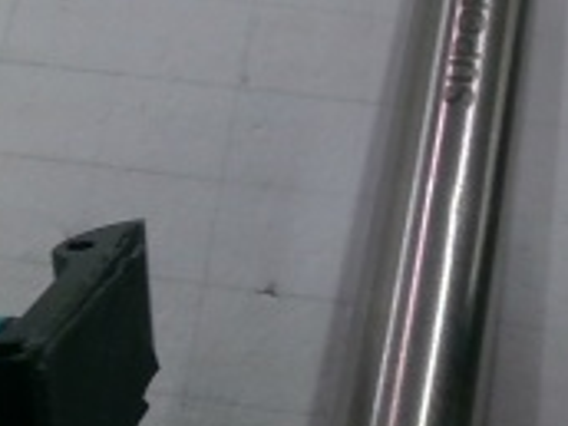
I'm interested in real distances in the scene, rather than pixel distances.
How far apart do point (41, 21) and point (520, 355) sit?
0.367 feet

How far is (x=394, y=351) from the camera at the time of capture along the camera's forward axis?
0.357 ft

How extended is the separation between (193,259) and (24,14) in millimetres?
62

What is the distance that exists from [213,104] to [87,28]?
31mm

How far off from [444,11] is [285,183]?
4.3 cm

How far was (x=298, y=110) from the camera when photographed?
13.8cm

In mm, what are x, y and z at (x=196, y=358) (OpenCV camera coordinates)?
(-15, 25, 123)

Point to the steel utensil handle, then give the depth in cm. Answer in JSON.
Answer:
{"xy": [444, 186], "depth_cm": 11.8}

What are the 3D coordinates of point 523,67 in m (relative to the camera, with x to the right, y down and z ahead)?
(0.044, -0.026, 0.129)

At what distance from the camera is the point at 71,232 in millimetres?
131

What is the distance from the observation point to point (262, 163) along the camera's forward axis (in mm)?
135

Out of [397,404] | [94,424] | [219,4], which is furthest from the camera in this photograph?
[219,4]

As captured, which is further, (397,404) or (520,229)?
(520,229)

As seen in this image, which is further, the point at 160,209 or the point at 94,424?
the point at 160,209

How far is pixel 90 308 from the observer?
0.078 metres

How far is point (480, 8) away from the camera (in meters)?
0.130

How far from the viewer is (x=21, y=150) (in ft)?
0.449

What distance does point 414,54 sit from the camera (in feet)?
0.434
